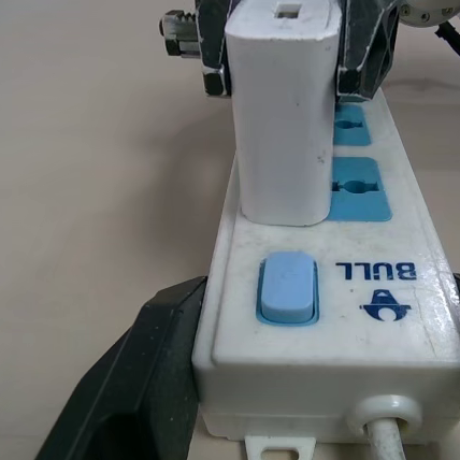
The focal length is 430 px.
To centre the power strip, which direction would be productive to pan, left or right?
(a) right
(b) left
(a) right
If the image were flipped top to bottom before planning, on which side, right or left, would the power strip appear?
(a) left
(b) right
(b) right
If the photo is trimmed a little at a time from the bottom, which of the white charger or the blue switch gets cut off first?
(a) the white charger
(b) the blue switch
(b) the blue switch
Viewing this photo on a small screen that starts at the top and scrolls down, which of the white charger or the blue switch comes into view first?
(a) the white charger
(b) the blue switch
(a) the white charger
